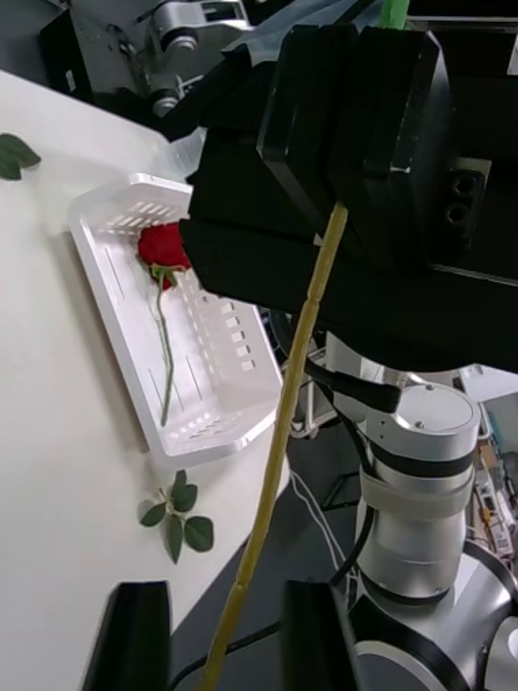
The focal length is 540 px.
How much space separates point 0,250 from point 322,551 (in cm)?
262.8

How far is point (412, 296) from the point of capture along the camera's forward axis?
0.132 m

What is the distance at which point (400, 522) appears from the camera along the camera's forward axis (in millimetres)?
346

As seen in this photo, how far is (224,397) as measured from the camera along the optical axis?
882 mm

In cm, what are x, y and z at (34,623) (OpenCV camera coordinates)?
(-19.9, 24.8, 46.7)

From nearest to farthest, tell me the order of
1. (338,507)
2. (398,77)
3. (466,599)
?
(398,77)
(466,599)
(338,507)

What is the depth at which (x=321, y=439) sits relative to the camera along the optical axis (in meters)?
3.281

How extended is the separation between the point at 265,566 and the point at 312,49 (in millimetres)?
2410

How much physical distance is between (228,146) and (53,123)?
69.1 centimetres

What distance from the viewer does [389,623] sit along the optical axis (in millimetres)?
371

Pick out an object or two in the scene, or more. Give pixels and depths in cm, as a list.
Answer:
- red rose [161, 248]: 77.1 cm

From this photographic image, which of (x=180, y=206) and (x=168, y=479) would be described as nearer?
(x=168, y=479)

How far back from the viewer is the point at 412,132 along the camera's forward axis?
85 millimetres

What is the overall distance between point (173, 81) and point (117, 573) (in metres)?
2.082

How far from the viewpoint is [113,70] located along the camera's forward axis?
2.132m

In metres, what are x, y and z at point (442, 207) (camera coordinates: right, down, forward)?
(0.041, -0.031, 0.122)

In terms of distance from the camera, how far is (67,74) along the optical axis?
198.5 cm

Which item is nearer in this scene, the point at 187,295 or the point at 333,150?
the point at 333,150
